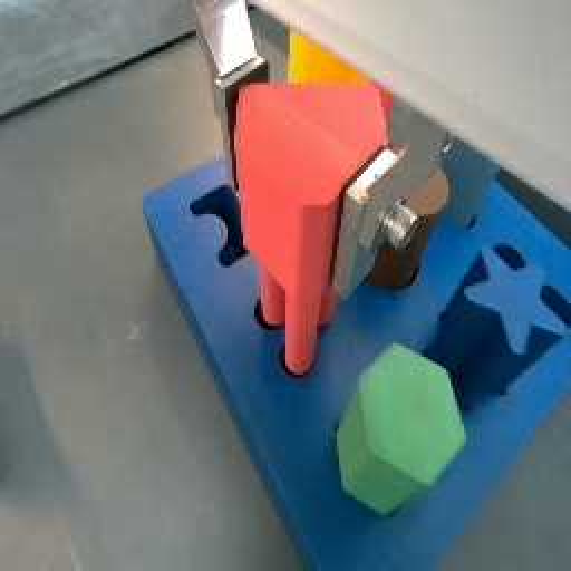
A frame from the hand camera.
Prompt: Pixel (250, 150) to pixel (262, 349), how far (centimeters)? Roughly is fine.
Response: about 10 centimeters

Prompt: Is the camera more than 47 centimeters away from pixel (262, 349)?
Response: no

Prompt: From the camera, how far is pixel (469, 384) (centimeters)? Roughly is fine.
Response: about 17 centimeters

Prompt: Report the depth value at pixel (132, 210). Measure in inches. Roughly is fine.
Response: about 12 inches

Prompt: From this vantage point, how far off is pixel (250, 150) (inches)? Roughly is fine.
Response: about 5 inches

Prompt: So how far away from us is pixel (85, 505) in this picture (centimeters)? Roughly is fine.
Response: about 20 centimeters

